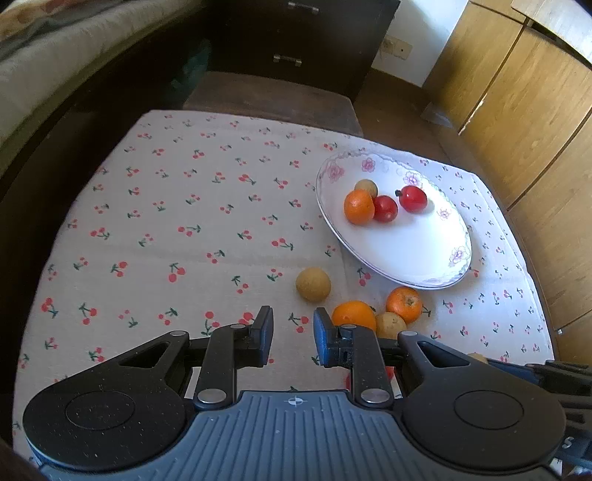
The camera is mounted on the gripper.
[INFO] the point at (409, 31) range from camera (cm): 92
[INFO] depth separation the point at (371, 351) to the point at (416, 258) (cm): 19
[INFO] the small tan fruit at pixel (312, 284) distance to camera (cm): 21
[INFO] camera proximity the point at (74, 356) vs the point at (442, 303): point at (74, 356)
